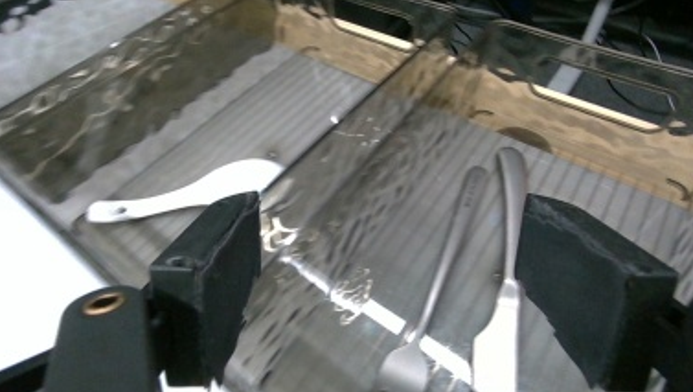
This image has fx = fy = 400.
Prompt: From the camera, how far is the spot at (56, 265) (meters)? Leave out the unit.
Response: 0.259

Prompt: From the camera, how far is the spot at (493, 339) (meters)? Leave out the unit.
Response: 0.207

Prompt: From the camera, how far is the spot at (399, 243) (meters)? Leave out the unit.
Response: 0.245

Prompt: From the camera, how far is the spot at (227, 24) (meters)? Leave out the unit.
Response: 0.335

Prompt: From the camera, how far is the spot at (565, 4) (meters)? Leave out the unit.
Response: 1.382

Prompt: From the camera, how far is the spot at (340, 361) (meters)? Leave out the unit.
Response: 0.208

